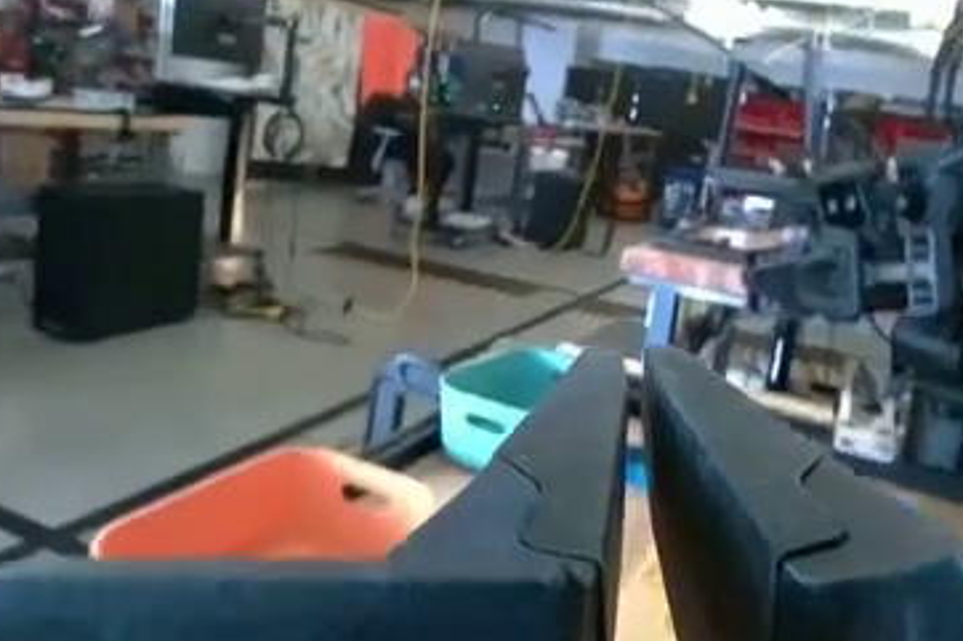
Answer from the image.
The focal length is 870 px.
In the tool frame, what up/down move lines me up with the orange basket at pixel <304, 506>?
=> down: 9.9 in
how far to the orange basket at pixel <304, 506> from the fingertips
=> 16.8 in
